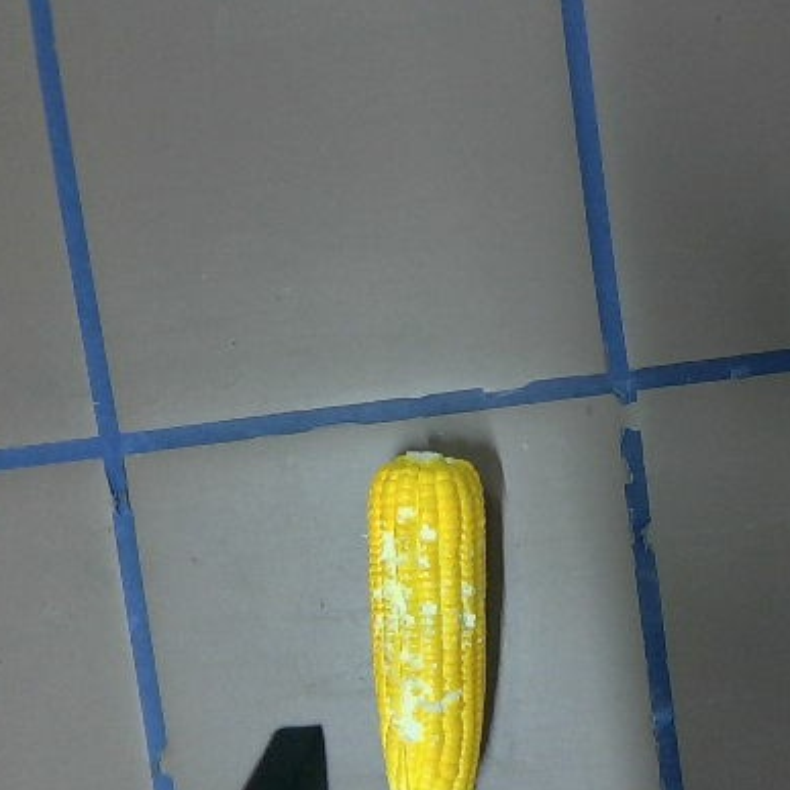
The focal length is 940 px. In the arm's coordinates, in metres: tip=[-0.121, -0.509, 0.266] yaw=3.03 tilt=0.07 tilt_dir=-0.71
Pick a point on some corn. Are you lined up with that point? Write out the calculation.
Corn: pixel (427, 495)
Where the gripper would land: (598, 492)
Gap right in the picture: about -0.070 m
Gap up in the picture: about 0.007 m
Picture right, in the arm's axes = (cos(yaw), sin(yaw)) = (cos(3.03), sin(3.03)) = (-0.994, 0.111)
Picture up, in the arm's axes = (-sin(yaw), cos(yaw)) = (-0.111, -0.994)
Move = gap right * picture right + gap up * picture up = -0.070 * (-0.994, 0.111) + 0.007 * (-0.111, -0.994) = (0.069, -0.015) m
Target = tip + move = (-0.121, -0.509) + (0.069, -0.015) = (-0.052, -0.524) m
Distance to move = sqrt(0.069^2 + (-0.015)^2) = 0.071 m
Lined up (within 0.02 m)? 0.071 >= 0.02, so no
